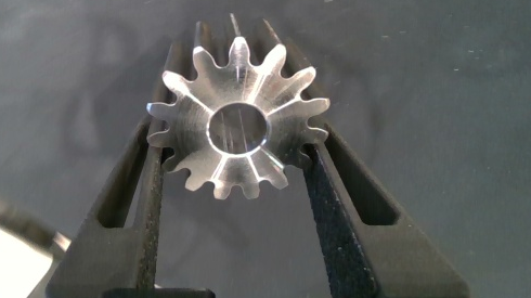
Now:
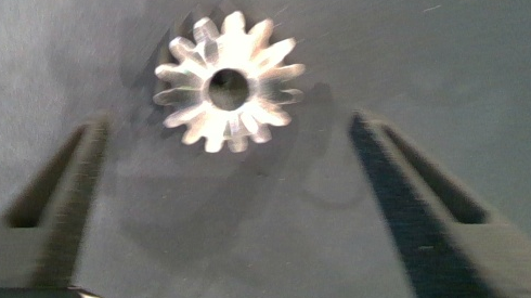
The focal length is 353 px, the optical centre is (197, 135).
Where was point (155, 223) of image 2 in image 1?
[183, 217]
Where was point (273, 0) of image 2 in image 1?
[324, 49]
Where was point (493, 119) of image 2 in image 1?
[490, 169]
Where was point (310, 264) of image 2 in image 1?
[310, 267]
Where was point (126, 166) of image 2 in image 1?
hidden
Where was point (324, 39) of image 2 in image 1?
[361, 86]
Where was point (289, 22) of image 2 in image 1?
[334, 68]
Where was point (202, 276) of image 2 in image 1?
[214, 266]
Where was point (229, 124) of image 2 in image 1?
moved
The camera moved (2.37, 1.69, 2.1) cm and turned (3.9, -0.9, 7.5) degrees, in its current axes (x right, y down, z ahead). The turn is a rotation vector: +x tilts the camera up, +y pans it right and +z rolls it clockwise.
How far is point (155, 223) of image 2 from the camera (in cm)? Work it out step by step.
Match in image 1: (183, 217)
Lens distortion: small
Without the rotation = (183, 217) rotated by (-3.9, 0.9, -7.5) degrees = (201, 243)
Parallax in x = 201 − 155 = 46 px
Pixels from centre = 201 − 197 = 4 px
Depth = (focal length × move right − pixels from centre × move ahead) ÷ parallax = (353 × 2.37 − 4 × 2.1) ÷ 46 = (836.61 − 8.4) ÷ 46 = 828.21 ÷ 46 = 18.0 cm
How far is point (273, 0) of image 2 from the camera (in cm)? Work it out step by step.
Match in image 1: (324, 49)
Lens distortion: small
Without the rotation = (324, 49) rotated by (-3.9, 0.9, -7.5) degrees = (318, 58)
Parallax in y = 58 − 0 = 58 px
Pixels from centre = 58 − 135 = -77 px
Depth = (focal length × move down − pixels from centre × move ahead) ÷ parallax = (353 × 1.69 − (-77) × 2.1) ÷ 58 = (596.57 − (-161.7)) ÷ 58 = 758.27 ÷ 58 = 13.1 cm
